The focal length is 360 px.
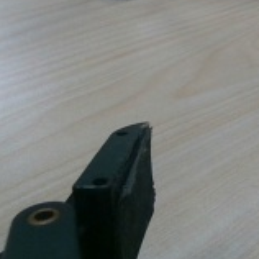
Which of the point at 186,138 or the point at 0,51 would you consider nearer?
the point at 186,138

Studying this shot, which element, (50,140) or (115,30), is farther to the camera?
(115,30)

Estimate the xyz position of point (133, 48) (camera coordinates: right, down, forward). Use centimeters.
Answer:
(0.4, -5.3, 23.7)

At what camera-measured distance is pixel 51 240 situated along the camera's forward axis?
0.07 meters

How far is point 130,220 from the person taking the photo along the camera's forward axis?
7.9 cm

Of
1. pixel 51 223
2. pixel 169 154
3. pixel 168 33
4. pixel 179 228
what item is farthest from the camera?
pixel 168 33

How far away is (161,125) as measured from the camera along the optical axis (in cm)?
18.7

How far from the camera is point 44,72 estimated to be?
8.77 inches

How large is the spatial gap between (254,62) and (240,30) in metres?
0.04

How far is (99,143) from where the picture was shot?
0.595ft

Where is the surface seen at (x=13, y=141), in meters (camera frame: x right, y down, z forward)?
(-0.053, 0.006, 0.187)

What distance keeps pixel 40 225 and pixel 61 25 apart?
21.1cm

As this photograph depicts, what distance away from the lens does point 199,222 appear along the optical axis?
147 mm

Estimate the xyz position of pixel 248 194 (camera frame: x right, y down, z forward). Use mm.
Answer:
(53, 29, 153)

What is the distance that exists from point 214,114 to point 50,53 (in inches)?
4.39

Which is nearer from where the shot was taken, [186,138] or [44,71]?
[186,138]

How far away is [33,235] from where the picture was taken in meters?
0.07

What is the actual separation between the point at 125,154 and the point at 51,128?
113mm

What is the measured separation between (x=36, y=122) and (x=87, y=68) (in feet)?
0.16

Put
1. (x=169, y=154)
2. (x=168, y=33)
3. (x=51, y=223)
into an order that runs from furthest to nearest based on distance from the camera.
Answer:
(x=168, y=33)
(x=169, y=154)
(x=51, y=223)

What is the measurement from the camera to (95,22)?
261 mm

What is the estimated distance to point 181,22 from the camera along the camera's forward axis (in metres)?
0.26

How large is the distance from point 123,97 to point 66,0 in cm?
12.1
